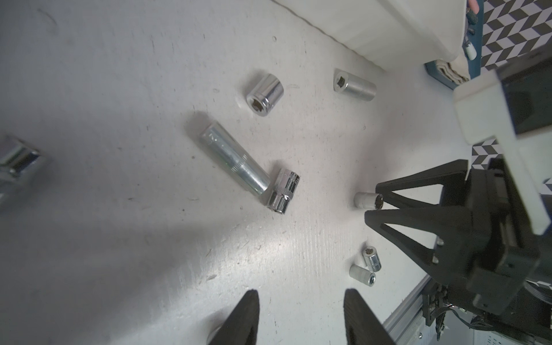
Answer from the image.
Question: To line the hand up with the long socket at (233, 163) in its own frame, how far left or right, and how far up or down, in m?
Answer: left by 0.032 / up by 0.045

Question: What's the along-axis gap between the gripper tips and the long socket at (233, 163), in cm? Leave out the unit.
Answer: 4.4

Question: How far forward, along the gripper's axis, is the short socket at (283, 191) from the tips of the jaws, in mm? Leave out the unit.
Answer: 58

